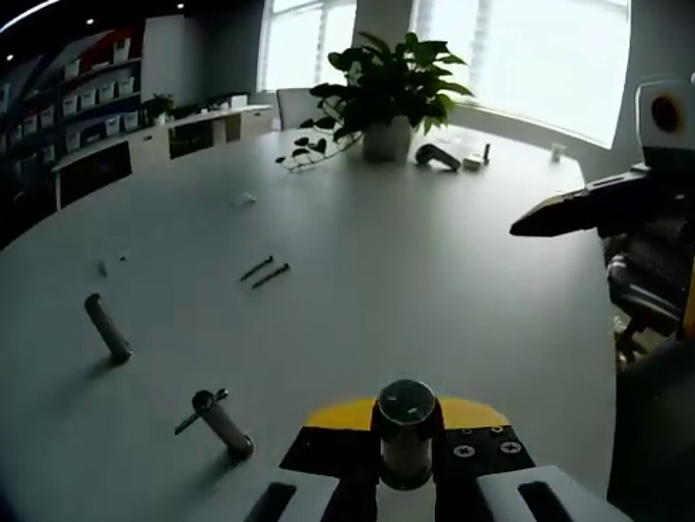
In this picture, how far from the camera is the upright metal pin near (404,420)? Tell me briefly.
3.4 inches.
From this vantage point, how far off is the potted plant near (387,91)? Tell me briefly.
About 25.5 inches from the camera.
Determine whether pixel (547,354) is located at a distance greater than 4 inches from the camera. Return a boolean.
True
